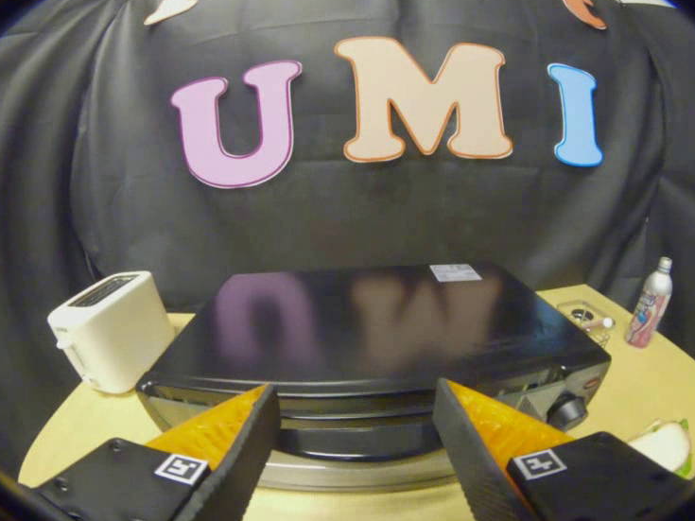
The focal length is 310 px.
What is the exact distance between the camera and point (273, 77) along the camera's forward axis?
0.48 meters

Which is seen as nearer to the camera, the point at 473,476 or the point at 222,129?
the point at 473,476

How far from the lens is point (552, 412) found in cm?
14.6

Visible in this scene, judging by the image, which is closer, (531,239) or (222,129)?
(222,129)

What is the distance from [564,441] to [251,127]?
2.074 feet

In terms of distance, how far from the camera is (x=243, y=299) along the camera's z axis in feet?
0.88

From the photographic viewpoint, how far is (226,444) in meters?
0.08

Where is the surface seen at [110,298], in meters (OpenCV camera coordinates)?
(-0.338, 0.057, 0.342)

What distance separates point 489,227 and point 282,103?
496mm

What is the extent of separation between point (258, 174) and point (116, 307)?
1.207 feet

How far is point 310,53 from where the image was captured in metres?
0.46

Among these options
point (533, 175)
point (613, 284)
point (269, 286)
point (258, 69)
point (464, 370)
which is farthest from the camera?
point (613, 284)

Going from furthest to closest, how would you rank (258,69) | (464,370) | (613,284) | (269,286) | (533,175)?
(613,284)
(533,175)
(258,69)
(269,286)
(464,370)

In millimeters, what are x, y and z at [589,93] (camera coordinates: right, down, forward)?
(571, -475, 457)

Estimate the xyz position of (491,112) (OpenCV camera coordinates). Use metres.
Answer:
(0.279, -0.339, 0.501)

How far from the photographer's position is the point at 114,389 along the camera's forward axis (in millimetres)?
333

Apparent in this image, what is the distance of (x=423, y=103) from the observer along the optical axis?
0.49m

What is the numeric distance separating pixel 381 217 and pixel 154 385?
502 mm

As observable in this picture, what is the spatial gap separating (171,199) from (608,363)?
2.408 feet

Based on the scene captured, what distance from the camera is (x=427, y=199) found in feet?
1.86

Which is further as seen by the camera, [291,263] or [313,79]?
[291,263]

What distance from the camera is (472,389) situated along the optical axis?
5.71 inches
